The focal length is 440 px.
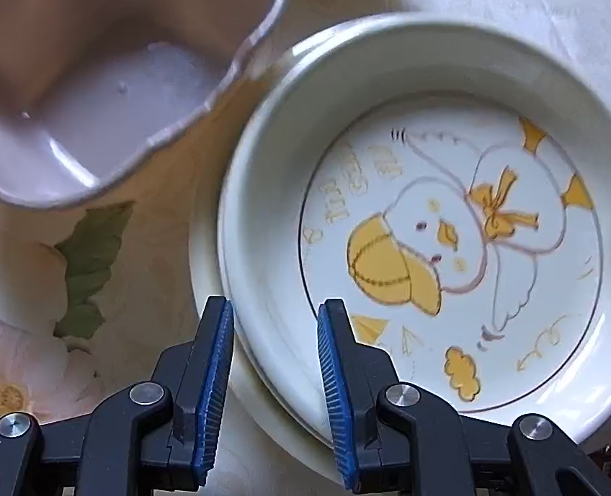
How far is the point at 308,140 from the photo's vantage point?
0.17 metres

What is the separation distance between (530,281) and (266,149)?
11.7 centimetres

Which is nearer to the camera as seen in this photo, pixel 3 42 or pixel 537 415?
pixel 537 415

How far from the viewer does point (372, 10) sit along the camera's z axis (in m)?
0.21

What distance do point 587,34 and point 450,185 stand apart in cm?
16.6

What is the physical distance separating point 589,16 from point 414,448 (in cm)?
29.2

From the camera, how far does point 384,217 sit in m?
0.17

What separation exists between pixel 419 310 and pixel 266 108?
0.303 feet

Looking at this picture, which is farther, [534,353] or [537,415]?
[534,353]

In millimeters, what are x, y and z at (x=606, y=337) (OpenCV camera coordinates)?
(121, 39, 146)

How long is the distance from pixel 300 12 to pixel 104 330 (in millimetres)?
183

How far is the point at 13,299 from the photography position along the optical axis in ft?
0.56

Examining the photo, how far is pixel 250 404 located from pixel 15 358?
0.12m

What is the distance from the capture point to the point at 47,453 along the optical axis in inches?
2.57

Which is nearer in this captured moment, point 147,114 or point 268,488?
point 268,488

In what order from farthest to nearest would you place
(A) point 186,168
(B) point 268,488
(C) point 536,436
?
1. (A) point 186,168
2. (B) point 268,488
3. (C) point 536,436

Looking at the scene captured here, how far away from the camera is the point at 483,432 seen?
0.08 metres

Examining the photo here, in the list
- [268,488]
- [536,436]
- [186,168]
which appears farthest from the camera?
[186,168]

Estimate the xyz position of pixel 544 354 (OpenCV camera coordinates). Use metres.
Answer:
(0.095, 0.044, 0.156)

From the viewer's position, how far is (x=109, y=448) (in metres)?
0.06

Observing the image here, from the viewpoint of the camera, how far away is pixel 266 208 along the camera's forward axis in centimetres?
15.5

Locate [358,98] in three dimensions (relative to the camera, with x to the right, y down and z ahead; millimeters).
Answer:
(22, -60, 171)

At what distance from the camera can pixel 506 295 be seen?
16.3 centimetres
